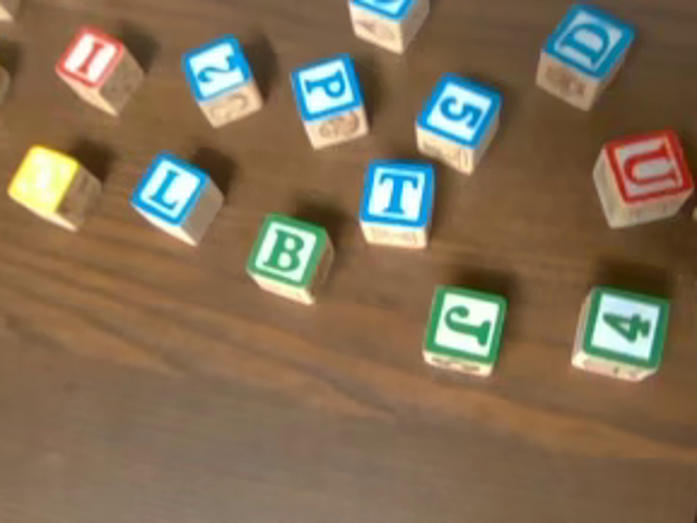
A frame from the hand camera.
The true width of the green cube at (461,343) is 31mm.
From where the picture was taken, the green cube at (461,343) is about 330mm away.
